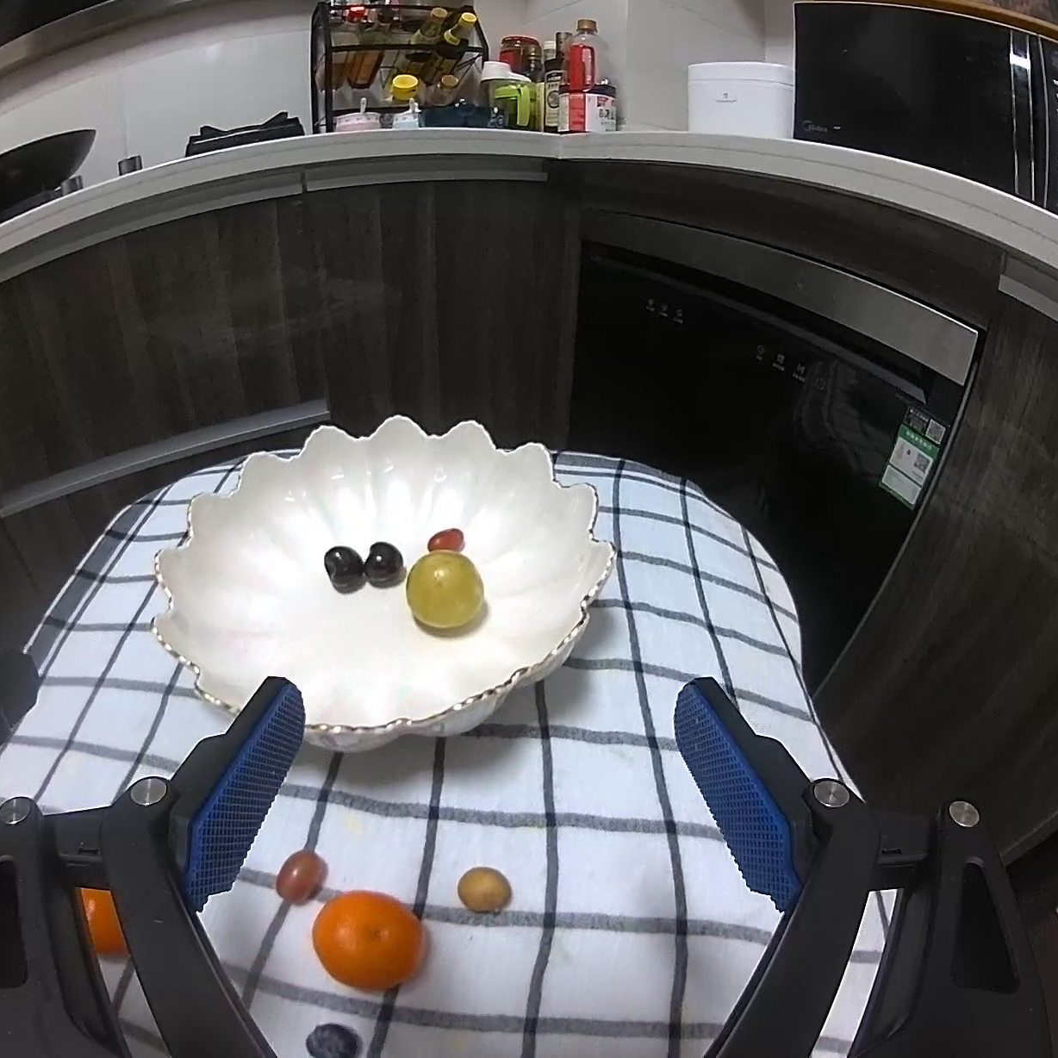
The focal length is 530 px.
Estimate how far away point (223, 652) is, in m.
0.29
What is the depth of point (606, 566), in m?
0.29
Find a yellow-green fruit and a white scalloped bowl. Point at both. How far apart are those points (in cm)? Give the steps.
Yellow-green fruit: pixel (445, 593), depth ≈ 31.5 cm
White scalloped bowl: pixel (254, 605), depth ≈ 34.3 cm
Gap across the image ≈ 13.8 cm
Depth gap = 34.3 − 31.5 = 2.8 cm
Total distance = √(gap across the image² + depth gap²) = √(13.8² + 2.8²) = 14.1 cm
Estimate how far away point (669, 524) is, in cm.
41.9
